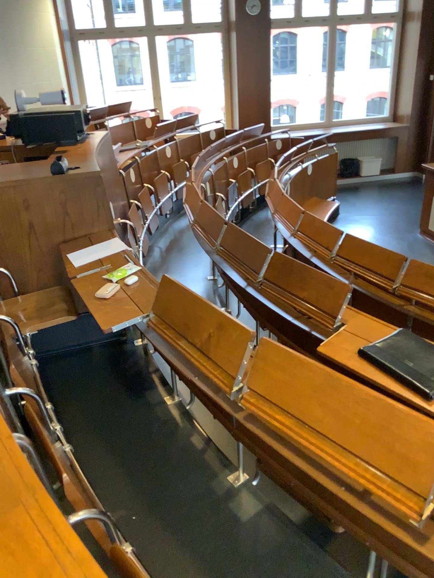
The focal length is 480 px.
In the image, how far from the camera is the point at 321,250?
11.6 feet

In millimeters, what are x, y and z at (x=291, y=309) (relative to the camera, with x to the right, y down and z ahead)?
(385, 136, 2441)

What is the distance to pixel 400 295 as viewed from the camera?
2883 mm

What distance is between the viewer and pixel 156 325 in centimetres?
192

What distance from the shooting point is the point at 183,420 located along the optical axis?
2484mm

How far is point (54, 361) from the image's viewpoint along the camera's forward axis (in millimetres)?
3020

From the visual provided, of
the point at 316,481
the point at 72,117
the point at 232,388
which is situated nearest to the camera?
the point at 316,481

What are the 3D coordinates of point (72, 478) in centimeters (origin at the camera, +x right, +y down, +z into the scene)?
(-41, 56, 137)

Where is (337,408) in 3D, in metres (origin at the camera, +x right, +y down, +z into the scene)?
(0.31, 0.32, 1.21)

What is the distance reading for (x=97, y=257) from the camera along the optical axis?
2.50 meters

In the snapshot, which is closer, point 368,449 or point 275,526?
point 368,449

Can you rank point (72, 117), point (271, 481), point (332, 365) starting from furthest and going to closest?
point (72, 117)
point (332, 365)
point (271, 481)

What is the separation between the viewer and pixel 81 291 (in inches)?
86.9

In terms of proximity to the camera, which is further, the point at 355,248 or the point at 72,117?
the point at 72,117

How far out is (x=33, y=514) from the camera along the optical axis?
2.60ft

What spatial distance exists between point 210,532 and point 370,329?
1060 millimetres

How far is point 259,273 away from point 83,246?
103 centimetres

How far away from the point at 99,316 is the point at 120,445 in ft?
2.37

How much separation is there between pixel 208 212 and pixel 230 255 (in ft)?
1.62

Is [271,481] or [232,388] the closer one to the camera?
[232,388]

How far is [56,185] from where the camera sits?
9.06ft

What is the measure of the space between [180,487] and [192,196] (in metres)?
2.27

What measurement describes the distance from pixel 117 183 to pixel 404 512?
385 centimetres
